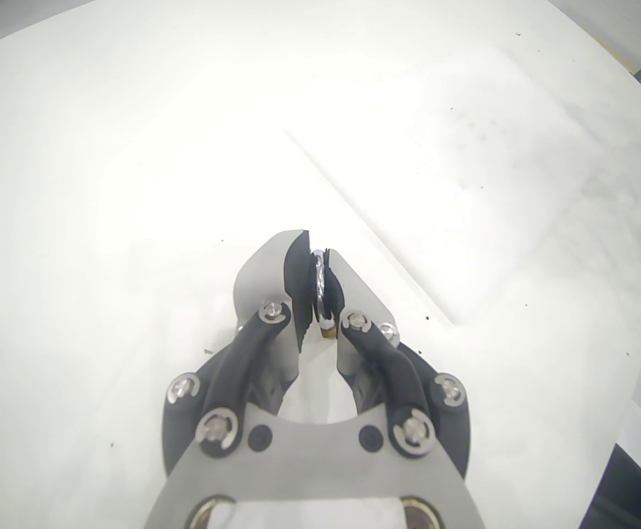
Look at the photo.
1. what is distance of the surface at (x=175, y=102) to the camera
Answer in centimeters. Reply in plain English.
Looking through the camera, the surface at (x=175, y=102) is about 20.0 cm away.
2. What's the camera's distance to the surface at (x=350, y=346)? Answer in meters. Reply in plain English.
The distance from the camera to the surface at (x=350, y=346) is 0.084 m.
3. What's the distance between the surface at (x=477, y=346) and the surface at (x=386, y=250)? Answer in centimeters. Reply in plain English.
A string stretched from the surface at (x=477, y=346) to the surface at (x=386, y=250) would measure 9.0 cm.
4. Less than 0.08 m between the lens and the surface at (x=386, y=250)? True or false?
False
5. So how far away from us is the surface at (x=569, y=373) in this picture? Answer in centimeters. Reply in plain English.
The camera sees the surface at (x=569, y=373) at a depth of 18.3 cm.
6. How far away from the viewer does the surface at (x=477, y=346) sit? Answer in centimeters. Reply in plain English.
The depth of the surface at (x=477, y=346) is 17.7 cm.
